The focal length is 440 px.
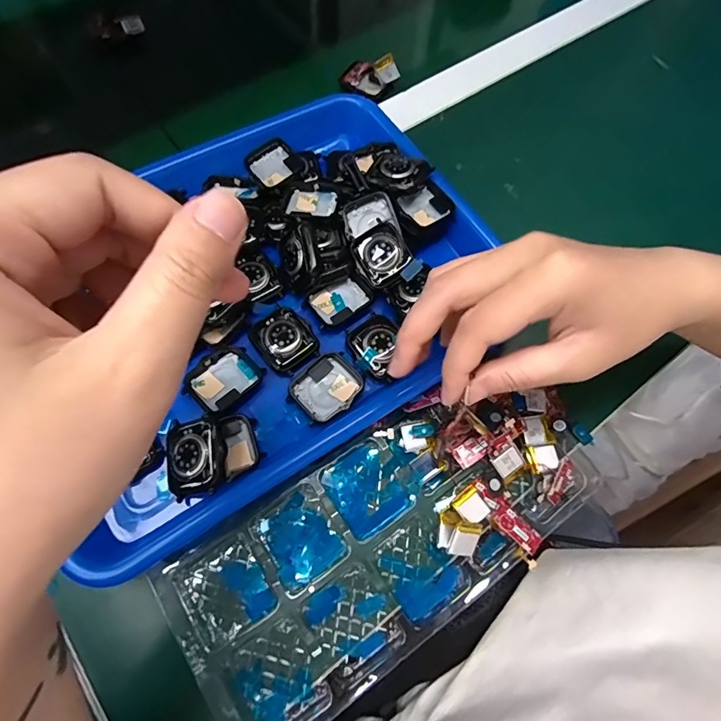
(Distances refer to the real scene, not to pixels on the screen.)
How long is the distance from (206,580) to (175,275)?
22.5 cm

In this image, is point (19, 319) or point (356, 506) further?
point (356, 506)

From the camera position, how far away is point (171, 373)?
0.104 meters

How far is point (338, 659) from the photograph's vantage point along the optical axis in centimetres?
25.3

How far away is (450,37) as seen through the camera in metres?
0.895

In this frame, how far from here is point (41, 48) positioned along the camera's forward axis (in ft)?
2.609

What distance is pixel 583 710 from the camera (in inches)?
8.85

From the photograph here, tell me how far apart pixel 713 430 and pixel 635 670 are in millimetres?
723

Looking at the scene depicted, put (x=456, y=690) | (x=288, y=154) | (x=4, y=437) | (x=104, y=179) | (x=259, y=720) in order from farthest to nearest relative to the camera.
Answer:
1. (x=288, y=154)
2. (x=456, y=690)
3. (x=259, y=720)
4. (x=104, y=179)
5. (x=4, y=437)

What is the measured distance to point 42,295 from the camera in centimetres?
10.2

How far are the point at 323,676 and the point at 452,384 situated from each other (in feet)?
0.602

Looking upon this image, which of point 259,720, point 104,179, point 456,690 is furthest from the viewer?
point 456,690

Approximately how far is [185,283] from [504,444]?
0.228 m

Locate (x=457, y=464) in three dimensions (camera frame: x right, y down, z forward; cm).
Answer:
(6.2, 6.6, 28.2)

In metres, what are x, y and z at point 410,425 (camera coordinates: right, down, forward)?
(0.032, 0.042, 0.289)

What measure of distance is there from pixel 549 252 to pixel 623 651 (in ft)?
0.706

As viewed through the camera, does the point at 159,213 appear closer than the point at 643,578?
Yes

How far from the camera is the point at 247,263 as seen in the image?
1.021 feet

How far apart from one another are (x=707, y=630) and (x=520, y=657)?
110 millimetres

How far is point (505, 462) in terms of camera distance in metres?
0.275

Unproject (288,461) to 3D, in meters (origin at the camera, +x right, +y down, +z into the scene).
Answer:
(-0.045, 0.063, 0.276)

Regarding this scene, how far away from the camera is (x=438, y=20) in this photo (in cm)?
86.1

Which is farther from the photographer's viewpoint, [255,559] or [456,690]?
[456,690]
